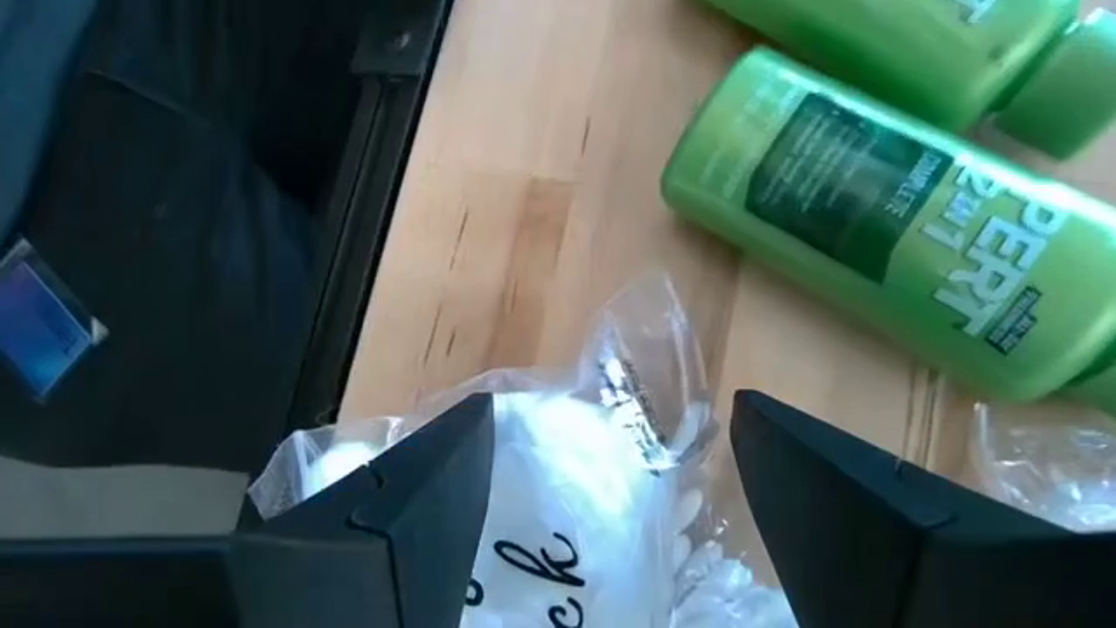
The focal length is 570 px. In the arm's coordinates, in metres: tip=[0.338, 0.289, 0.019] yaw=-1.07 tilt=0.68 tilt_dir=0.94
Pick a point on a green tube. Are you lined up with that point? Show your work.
Green tube: at (951, 245)
Where the gripper would land if lowered vertically: (625, 412)
Error right in the image ≈ 0.056 m
Error up in the image ≈ 0.026 m
Image right, in the arm's axes = (cos(yaw), sin(yaw)) = (cos(-1.07), sin(-1.07)) = (0.480, -0.877)
Image up, in the arm's axes = (-sin(yaw), cos(yaw)) = (0.877, 0.480)
Move = error right · image right + error up · image up = 0.056 · (0.480, -0.877) + 0.026 · (0.877, 0.480) = (0.050, -0.037) m
New position = tip + move = (0.338, 0.289) + (0.050, -0.037) = (0.388, 0.252) m
Distance to move = √(0.050² + (-0.037)²) = 0.062 m
Lined up (within 0.02 m)? 0.062 ≥ 0.02, so no
